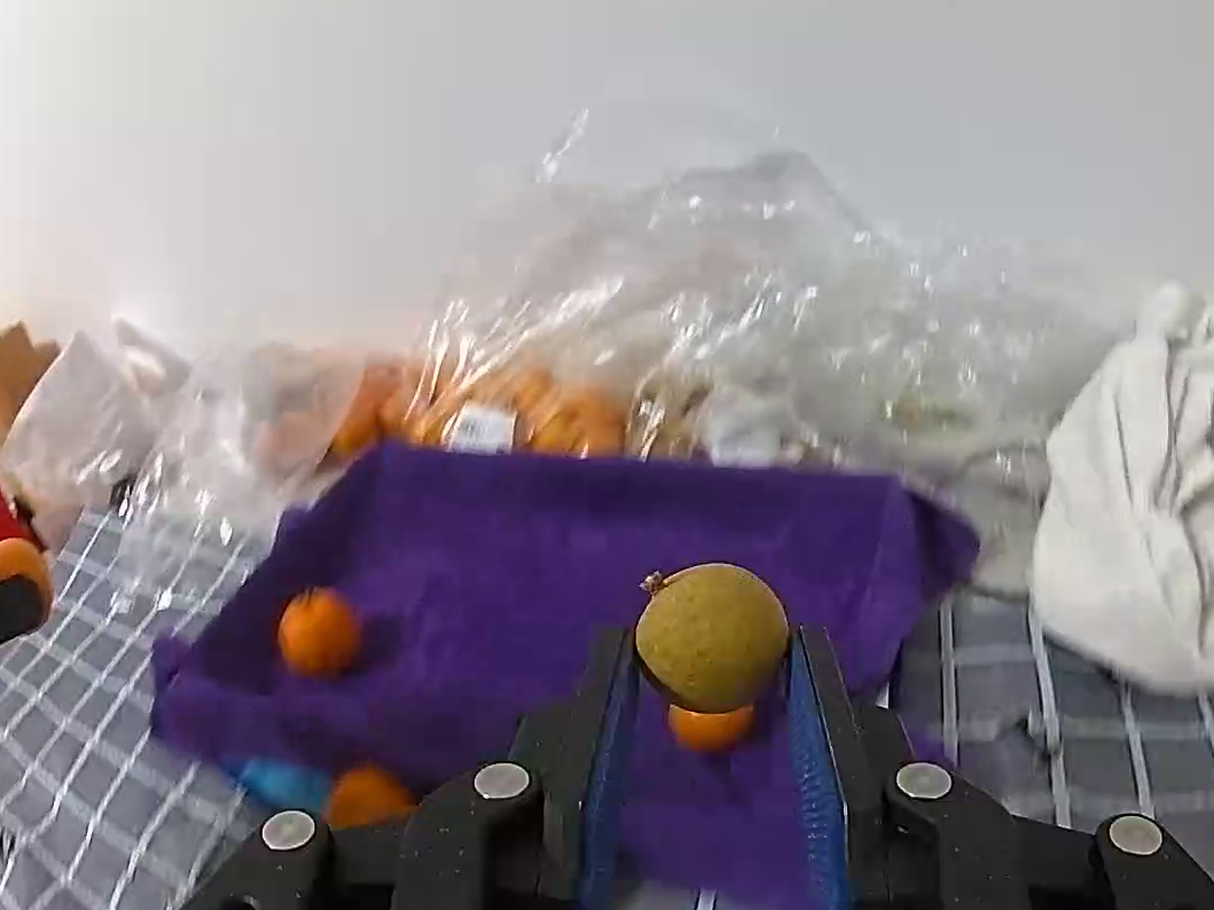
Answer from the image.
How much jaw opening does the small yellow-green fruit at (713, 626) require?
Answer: 2.6 cm
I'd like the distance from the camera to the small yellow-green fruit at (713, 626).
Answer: 11.5 cm
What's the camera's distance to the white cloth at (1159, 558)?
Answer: 24.7 cm
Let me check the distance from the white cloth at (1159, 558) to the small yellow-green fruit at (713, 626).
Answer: 22.6 cm
